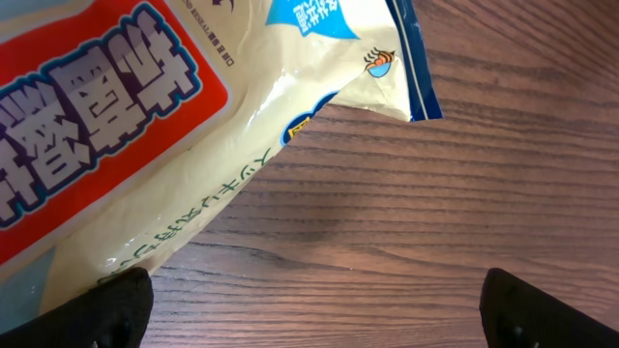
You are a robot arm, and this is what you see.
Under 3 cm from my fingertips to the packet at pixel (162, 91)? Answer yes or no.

No.

